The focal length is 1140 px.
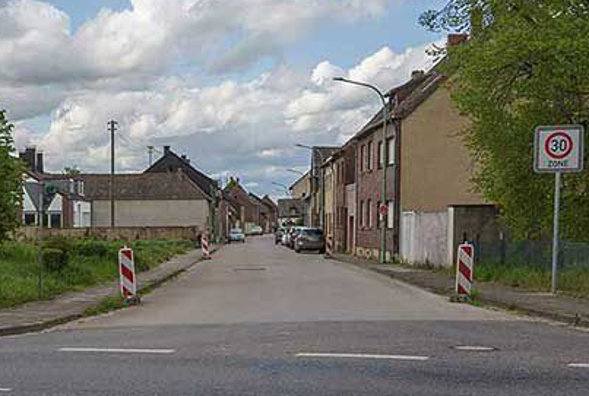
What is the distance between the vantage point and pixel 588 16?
96.0 feet

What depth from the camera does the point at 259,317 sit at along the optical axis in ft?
65.3

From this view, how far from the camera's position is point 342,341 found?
15500 mm

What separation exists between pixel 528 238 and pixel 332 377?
2106 cm

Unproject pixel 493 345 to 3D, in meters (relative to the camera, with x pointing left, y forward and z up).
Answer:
(-2.46, 15.06, -1.84)

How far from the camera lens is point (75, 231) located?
79.0m

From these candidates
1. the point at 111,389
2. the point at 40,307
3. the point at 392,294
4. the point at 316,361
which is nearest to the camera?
the point at 111,389

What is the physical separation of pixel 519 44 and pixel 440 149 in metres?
23.0

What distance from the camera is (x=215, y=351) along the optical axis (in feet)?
47.2

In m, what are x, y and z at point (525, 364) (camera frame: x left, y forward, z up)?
(-2.49, 13.19, -1.80)

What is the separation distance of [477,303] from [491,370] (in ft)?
36.5

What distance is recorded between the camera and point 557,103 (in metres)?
30.2

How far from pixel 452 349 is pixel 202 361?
3189 mm

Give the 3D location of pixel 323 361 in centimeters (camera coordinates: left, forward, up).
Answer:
(-31, 1333, -185)

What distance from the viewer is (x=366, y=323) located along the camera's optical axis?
18295 millimetres

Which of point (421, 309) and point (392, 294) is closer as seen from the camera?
point (421, 309)

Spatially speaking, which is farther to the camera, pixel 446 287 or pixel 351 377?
pixel 446 287

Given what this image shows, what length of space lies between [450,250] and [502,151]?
808cm

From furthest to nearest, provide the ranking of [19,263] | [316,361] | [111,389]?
1. [19,263]
2. [316,361]
3. [111,389]

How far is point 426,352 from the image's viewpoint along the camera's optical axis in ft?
46.7

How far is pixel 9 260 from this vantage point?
36790mm

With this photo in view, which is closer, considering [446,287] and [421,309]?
[421,309]

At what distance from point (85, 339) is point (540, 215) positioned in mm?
18061
